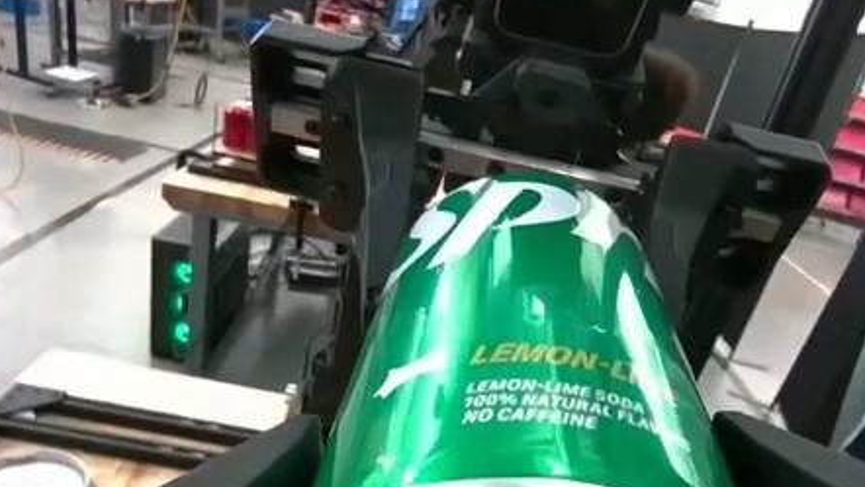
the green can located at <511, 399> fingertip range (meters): 0.033
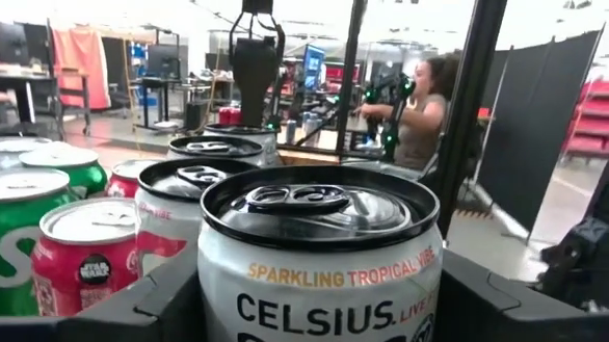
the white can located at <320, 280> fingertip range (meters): 0.047
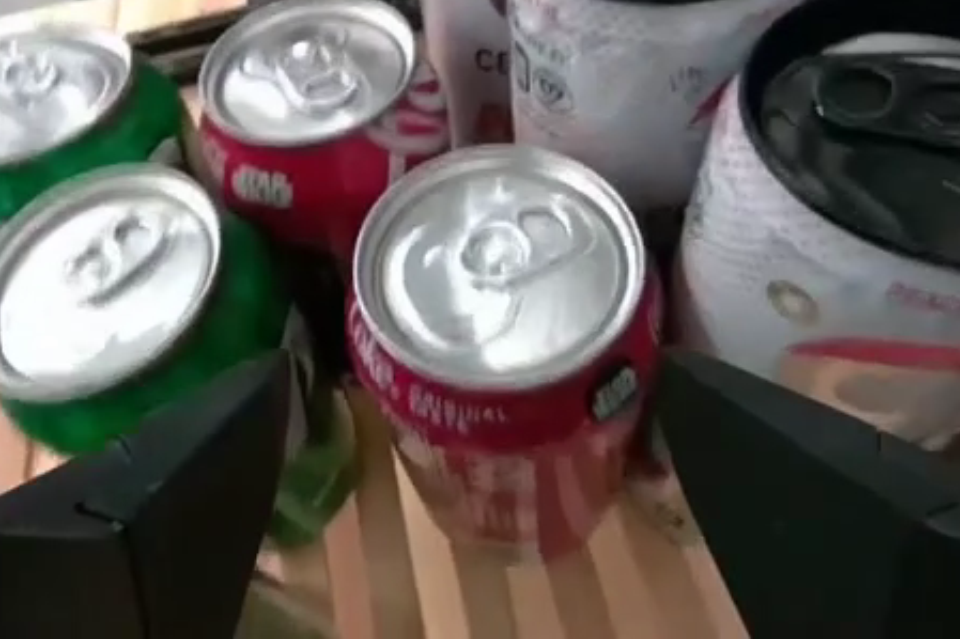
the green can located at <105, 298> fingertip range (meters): 0.078
